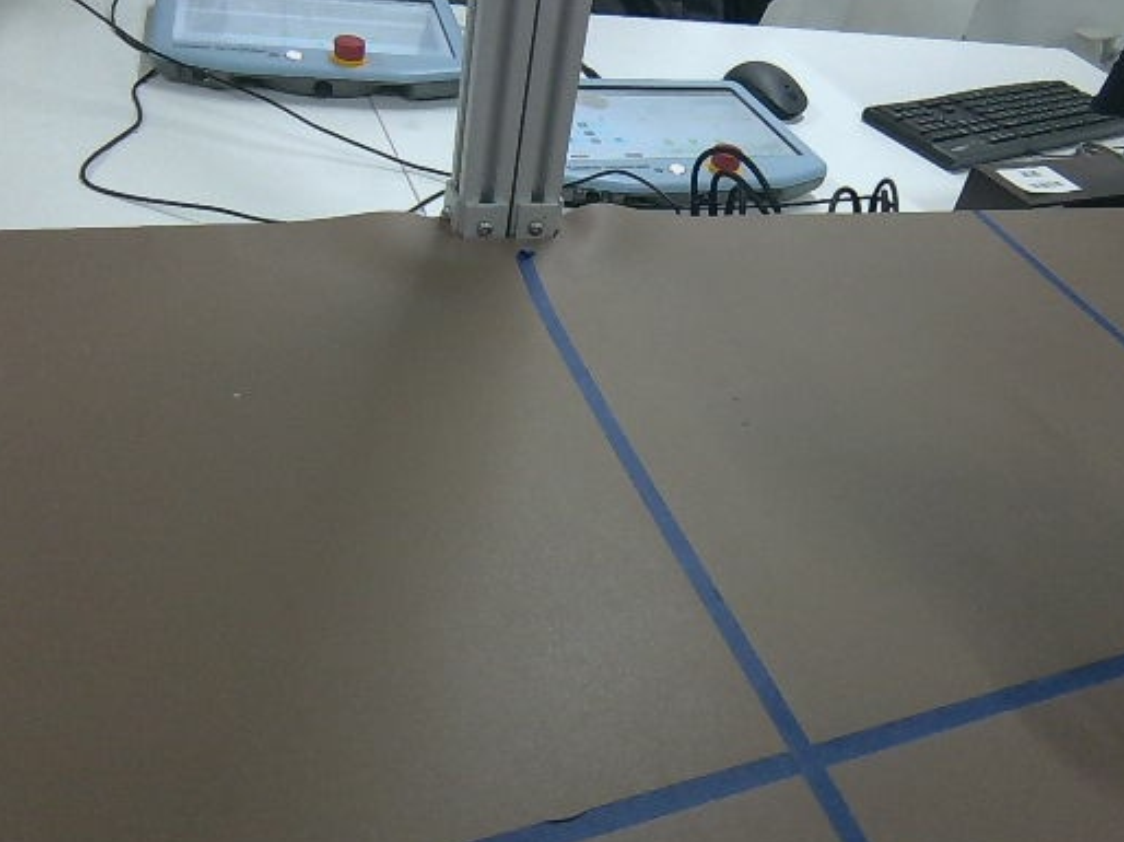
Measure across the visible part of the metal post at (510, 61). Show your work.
Physical size: about 6.2 cm
Edges: (467, 55), (577, 71)
Size in the image = sqrt((577 - 467)^2 + (71 - 55)^2) = 111 px
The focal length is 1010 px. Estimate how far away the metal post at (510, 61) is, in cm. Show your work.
Depth = focal length * physical size / size in the image = 1010 * 6.2 / 111 = 56.4 cm
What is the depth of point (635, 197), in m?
0.905
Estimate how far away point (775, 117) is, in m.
1.074
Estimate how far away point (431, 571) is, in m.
0.418
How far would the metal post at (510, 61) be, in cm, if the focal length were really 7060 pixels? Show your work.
Depth = focal length * physical size / size in the image = 7060 * 6.2 / 111 = 394.3 cm
